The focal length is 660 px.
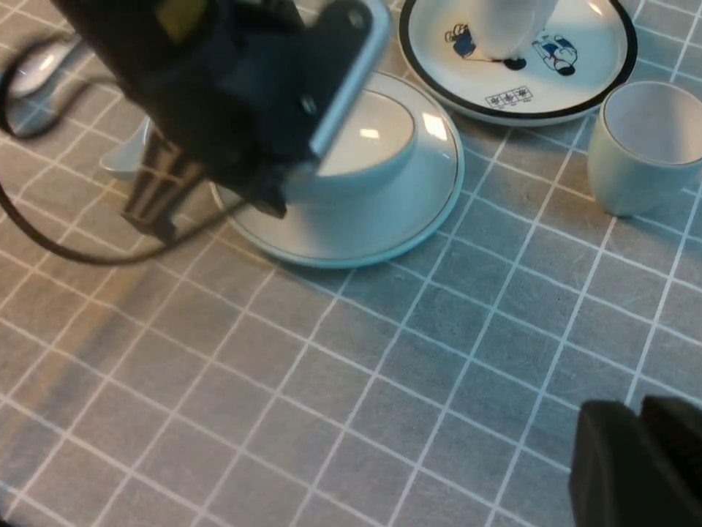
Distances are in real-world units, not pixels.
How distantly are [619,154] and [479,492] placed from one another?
0.22 meters

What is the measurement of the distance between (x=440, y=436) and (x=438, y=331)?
0.225 ft

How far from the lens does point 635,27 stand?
565 millimetres

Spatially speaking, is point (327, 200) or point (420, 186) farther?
point (420, 186)

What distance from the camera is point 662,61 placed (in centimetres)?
54.4

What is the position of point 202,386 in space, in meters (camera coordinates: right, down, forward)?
(-0.091, 0.076, 0.413)

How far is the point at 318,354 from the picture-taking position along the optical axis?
421 millimetres

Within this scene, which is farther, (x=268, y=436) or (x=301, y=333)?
(x=301, y=333)

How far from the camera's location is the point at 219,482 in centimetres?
38.3

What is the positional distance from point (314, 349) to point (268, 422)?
0.05 metres

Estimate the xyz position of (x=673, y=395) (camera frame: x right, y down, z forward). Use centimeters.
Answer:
(19.9, 8.2, 39.9)

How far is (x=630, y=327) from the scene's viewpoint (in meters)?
0.42

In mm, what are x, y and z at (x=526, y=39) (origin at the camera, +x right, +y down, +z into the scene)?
(137, -175, 518)

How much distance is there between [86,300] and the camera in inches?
17.59

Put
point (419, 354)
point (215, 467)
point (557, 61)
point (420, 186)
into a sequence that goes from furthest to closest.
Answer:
point (557, 61), point (420, 186), point (419, 354), point (215, 467)

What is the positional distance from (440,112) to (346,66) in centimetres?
21.6

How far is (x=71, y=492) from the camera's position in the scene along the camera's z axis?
0.38 metres

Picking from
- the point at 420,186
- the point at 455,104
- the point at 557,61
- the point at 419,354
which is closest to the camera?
the point at 419,354

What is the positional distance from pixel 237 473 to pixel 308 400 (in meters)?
0.06

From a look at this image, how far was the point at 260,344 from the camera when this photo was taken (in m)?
0.43

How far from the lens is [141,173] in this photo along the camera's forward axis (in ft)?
1.16

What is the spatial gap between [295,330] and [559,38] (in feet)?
1.11
